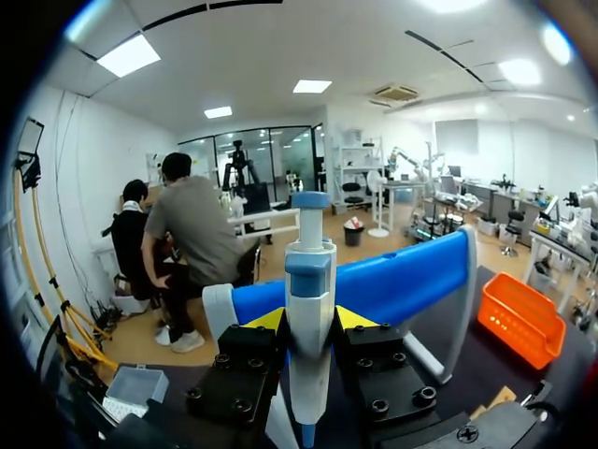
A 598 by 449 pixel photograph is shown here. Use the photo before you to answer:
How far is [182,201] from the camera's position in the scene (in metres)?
0.896

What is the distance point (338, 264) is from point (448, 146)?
5.357 meters

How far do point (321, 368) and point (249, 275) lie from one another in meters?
0.965

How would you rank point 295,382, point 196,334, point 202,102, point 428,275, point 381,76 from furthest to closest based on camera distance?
point 202,102
point 381,76
point 196,334
point 428,275
point 295,382

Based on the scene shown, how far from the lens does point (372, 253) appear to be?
2364mm

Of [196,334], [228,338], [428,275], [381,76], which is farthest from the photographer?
[381,76]

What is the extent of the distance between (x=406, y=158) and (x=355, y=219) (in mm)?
1137

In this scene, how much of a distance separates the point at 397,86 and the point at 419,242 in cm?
282.8

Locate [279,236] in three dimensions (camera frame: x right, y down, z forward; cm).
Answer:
(-47.2, 3.8, 325.3)

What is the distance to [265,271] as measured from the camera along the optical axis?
7.122 ft

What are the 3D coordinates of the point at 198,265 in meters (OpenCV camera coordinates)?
(-0.573, 0.163, 0.912)

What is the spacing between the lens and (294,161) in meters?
5.602

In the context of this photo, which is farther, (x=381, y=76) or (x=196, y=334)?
(x=381, y=76)

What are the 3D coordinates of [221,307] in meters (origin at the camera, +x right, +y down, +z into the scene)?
(-0.057, 0.049, 0.116)

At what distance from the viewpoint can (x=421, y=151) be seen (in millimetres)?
4978

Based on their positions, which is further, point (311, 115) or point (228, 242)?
point (311, 115)

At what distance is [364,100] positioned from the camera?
12.114 feet

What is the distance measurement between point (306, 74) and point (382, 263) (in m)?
3.381

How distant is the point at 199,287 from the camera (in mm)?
940

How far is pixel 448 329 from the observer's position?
1.093 ft

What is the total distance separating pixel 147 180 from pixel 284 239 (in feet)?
9.772

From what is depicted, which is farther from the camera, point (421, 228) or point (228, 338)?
point (421, 228)

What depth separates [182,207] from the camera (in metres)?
0.893
